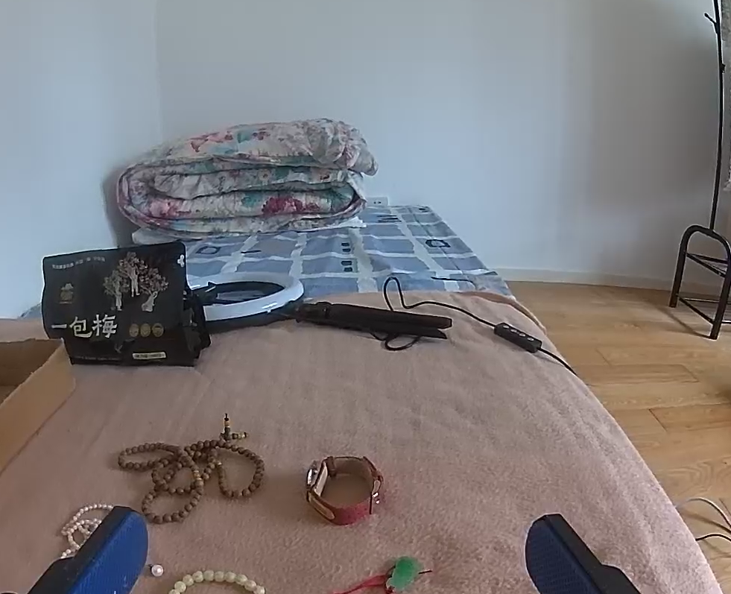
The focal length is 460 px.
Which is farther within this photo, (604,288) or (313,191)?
(604,288)

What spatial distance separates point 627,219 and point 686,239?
29.7 cm

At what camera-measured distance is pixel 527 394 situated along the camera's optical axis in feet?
1.505

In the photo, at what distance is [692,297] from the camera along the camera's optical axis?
1768mm

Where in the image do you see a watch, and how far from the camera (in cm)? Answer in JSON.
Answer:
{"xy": [344, 486], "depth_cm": 33.7}

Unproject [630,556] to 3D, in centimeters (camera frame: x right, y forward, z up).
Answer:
(19.9, 25.2, -17.6)

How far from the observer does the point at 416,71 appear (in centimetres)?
159.7

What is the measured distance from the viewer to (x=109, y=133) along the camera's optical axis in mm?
1207

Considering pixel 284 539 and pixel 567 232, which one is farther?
pixel 567 232

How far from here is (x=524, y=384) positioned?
0.481 meters

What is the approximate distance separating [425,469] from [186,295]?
13.51 inches

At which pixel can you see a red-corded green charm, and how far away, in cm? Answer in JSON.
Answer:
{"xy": [396, 581], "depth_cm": 25.2}

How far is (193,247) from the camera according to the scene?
3.841 feet

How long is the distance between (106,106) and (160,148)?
261mm

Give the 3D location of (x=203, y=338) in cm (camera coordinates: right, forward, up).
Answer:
(-20.9, 56.7, -5.0)

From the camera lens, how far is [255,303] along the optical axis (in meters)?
0.634

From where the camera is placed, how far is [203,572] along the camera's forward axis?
249 mm

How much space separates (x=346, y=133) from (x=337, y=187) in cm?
15.9

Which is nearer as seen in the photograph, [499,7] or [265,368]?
[265,368]
